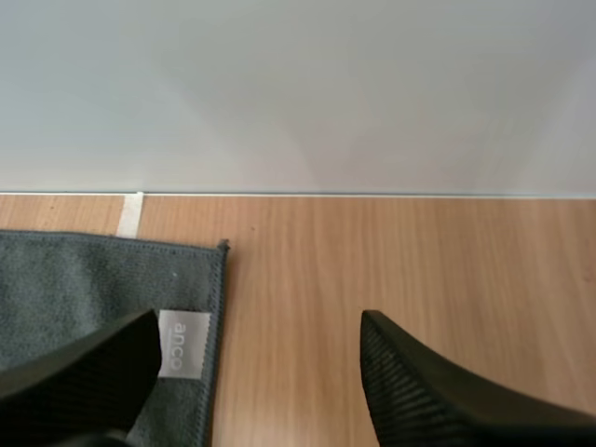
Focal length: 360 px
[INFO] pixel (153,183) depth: 0.199 m
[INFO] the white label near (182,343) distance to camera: 0.180 m
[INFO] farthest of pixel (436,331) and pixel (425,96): pixel (436,331)
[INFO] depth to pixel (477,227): 0.184 m
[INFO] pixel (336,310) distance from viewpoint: 0.179 m
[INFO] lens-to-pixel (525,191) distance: 0.183 m
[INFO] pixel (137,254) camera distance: 0.198 m
